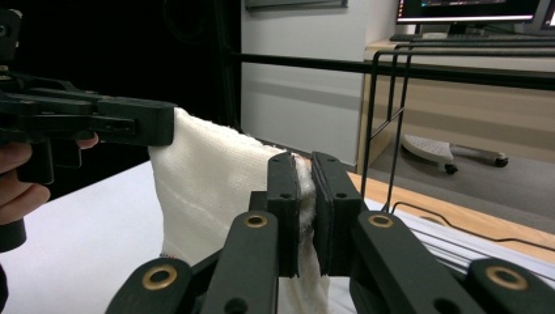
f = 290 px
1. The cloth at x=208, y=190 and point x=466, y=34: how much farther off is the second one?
around 134.7 cm
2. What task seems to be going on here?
Holding up a cloth with two grippers
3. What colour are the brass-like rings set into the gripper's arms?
The rings are gold.
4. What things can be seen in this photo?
Grippers, a cloth, a hand, a wire rack, a monitor, a chair base
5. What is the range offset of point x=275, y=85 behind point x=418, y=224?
around 137.3 cm
